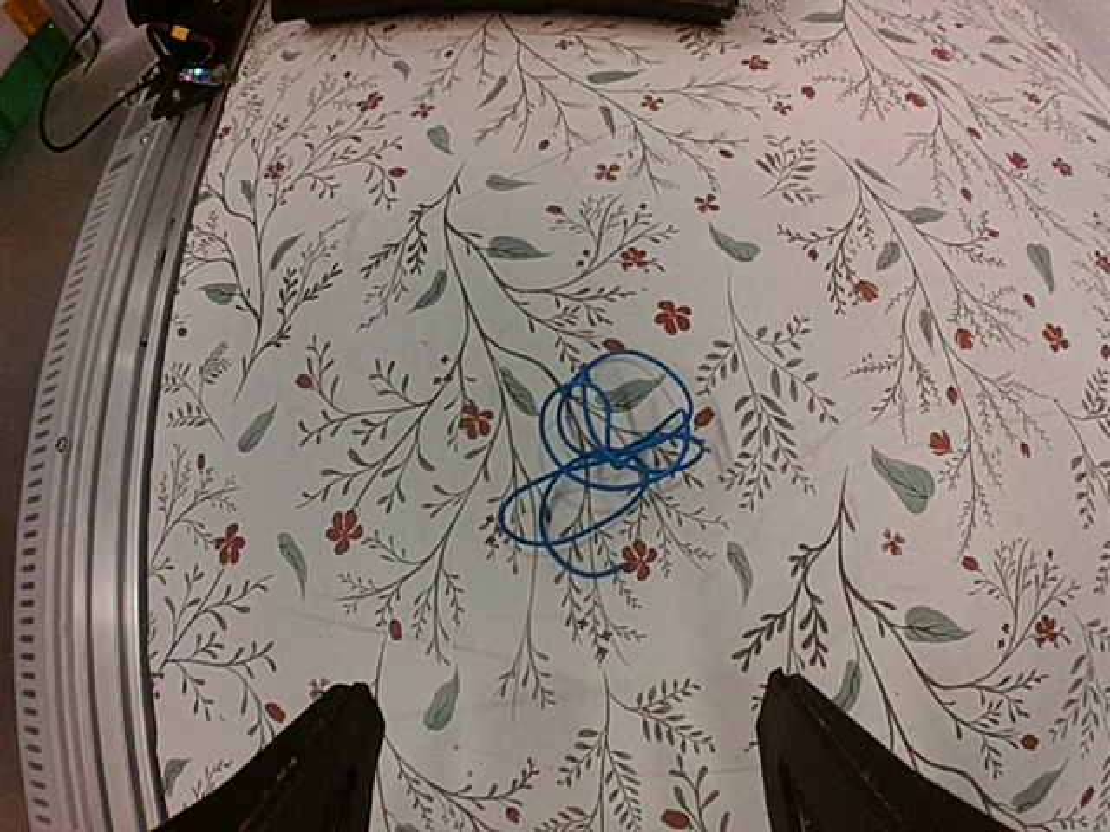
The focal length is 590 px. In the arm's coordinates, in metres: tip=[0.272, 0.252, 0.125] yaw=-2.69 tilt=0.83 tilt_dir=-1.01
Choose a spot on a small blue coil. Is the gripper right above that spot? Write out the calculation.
Small blue coil: pixel (592, 406)
Where the gripper would land: (603, 672)
Error right in the picture ≈ 0.000 m
Error up in the picture ≈ 0.106 m
Picture right, in the arm's axes = (cos(yaw), sin(yaw)) = (cos(-2.69), sin(-2.69)) = (-0.900, -0.436)
Picture up, in the arm's axes = (-sin(yaw), cos(yaw)) = (0.436, -0.900)
Move = error right × picture right + error up × picture up = 0.000 × (-0.900, -0.436) + 0.106 × (0.436, -0.900) = (0.046, -0.095) m
Goal = tip + move = (0.272, 0.252) + (0.046, -0.095) = (0.318, 0.157) m
Distance to move = √(0.046² + (-0.095)²) = 0.106 m
Lined up (within 0.02 m)? 0.106 ≥ 0.02, so no
